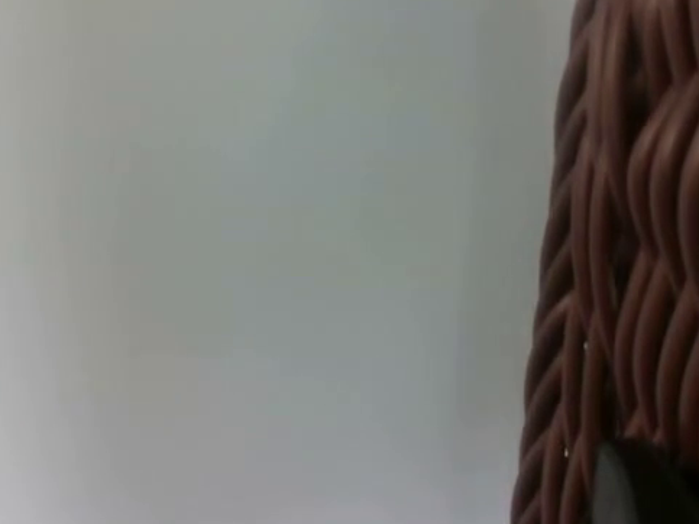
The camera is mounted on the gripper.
**Which lies at a shorter distance from the camera: pixel (390,379) or pixel (660,497)?**
Pixel (660,497) sits closer.

**What's the depth to pixel (238,501), in inches?**
Around 12.0 in.

**How far would I have to move to get from pixel (508,99) to pixel (423,505) in a straight line, in inches?**
It's about 6.3 in.

**With pixel (74,406) as zero, what's the depth of pixel (508,99), in inches?**
About 2.8 in further away.

**Please tell me the depth of pixel (255,326) as seen from the camera. In inches, please.**
Depth: 11.9 in.

**Pixel (423,505) — depth, in inches?**
That's 13.5 in.

